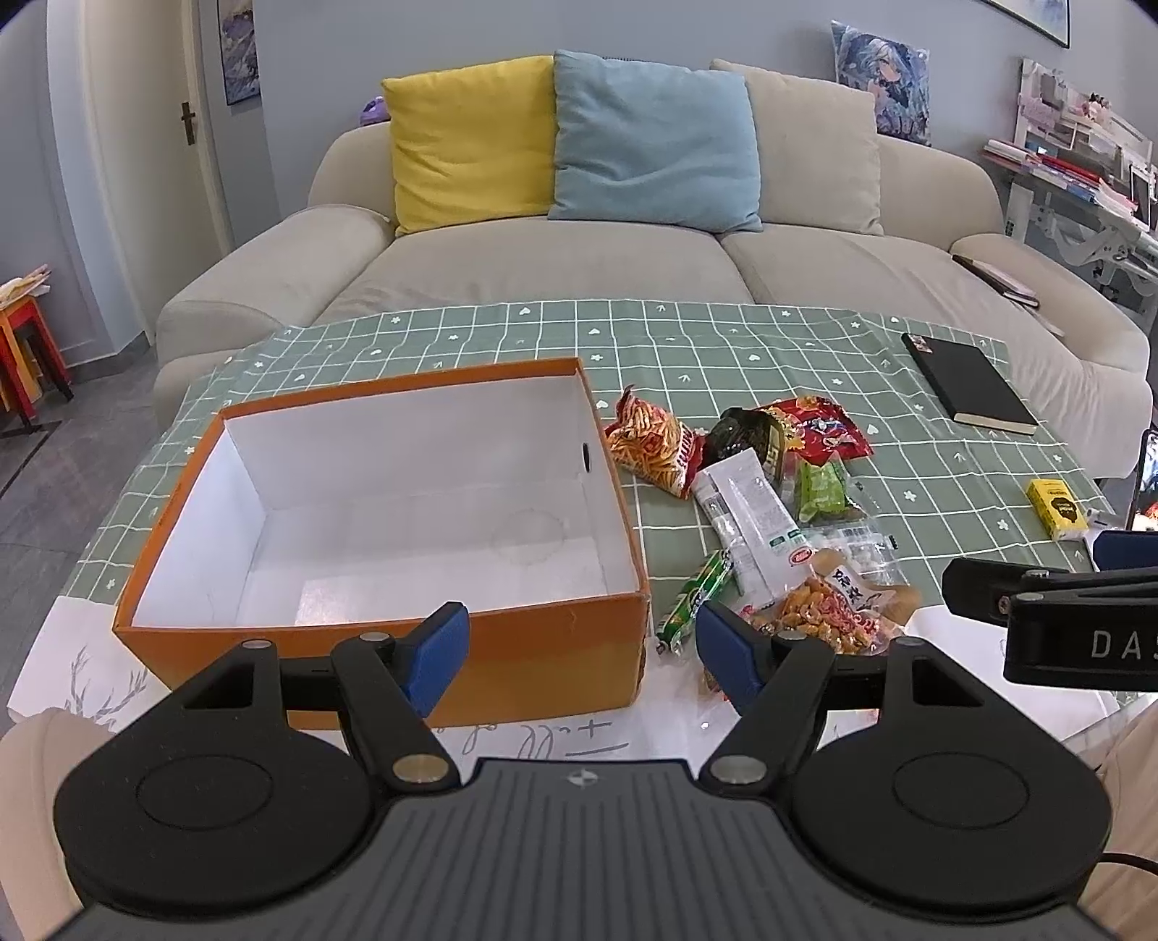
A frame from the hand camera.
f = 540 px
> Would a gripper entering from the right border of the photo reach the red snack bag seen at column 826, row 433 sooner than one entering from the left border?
yes
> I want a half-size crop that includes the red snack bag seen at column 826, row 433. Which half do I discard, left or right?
left
